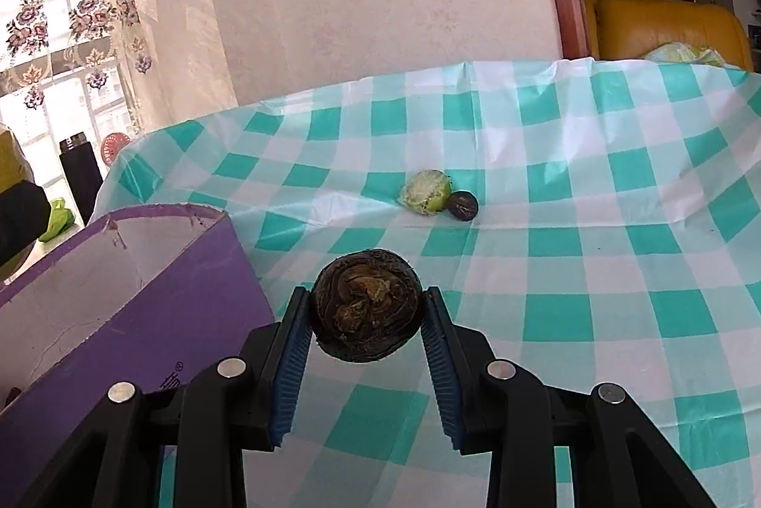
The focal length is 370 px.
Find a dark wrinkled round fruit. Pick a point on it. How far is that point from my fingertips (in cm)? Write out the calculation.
Where the fingertips would meet: at (369, 310), depth ≈ 12.9 cm
Dark wrinkled round fruit: at (365, 303), depth ≈ 10.8 cm
Forward = object depth − fingertip depth = 10.8 − 12.9 = -2.1 cm
Right of the fingertips ≈ -0.1 cm
Down from the fingertips ≈ -0.8 cm
Total distance = √(forward² + right² + down²) = √((-2.1)² + (-0.1)² + (-0.8)²) = 2.2 cm
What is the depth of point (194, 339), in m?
0.24
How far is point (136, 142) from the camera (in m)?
0.45
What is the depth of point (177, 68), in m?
0.98
